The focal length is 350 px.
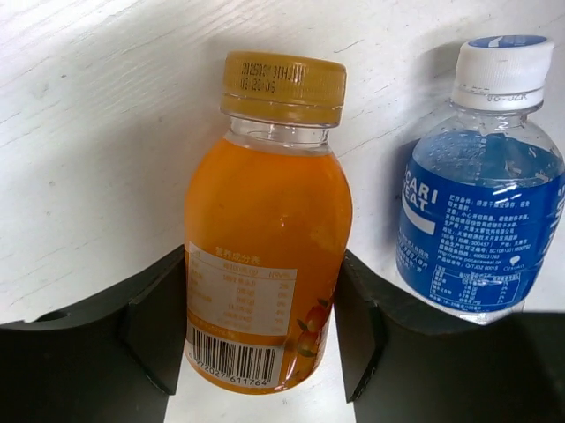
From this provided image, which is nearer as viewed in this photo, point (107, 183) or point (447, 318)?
point (447, 318)

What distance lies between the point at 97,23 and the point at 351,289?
12.0 centimetres

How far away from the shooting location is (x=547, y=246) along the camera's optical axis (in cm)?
14.7

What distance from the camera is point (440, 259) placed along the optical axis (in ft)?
0.502

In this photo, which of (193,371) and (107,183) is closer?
(107,183)

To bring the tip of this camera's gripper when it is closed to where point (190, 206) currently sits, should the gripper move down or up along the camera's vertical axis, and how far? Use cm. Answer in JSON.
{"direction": "up", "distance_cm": 1.9}

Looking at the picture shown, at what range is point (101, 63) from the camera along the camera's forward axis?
0.118 meters

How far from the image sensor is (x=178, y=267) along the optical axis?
121mm

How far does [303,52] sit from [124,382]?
126 millimetres

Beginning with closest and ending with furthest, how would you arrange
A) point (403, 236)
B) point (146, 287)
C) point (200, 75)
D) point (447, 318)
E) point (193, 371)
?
point (447, 318)
point (146, 287)
point (200, 75)
point (403, 236)
point (193, 371)

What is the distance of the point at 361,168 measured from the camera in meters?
0.173

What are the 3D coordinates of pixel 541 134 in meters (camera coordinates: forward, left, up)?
(0.134, -0.104, 0.032)

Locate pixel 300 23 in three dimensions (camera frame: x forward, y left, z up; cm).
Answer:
(12.9, -0.9, 7.2)

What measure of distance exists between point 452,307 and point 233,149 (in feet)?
0.423

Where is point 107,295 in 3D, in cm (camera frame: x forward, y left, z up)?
(8.9, 4.4, -2.1)

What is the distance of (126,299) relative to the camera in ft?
0.285

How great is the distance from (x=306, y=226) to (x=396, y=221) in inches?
4.51

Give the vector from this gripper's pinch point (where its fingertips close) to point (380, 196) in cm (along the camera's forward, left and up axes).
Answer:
(3.7, -6.1, 2.6)

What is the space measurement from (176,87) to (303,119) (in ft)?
0.189

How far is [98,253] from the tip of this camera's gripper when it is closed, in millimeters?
75

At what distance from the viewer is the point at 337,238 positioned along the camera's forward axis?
112 millimetres

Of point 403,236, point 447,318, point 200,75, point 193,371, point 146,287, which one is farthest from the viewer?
point 193,371

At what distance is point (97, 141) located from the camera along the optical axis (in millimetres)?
131

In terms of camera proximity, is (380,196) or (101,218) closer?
(101,218)

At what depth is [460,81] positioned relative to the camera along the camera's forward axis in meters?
0.132

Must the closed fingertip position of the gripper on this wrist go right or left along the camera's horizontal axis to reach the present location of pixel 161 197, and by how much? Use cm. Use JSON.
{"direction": "left", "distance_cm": 4.4}

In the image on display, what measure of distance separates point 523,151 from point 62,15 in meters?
0.167
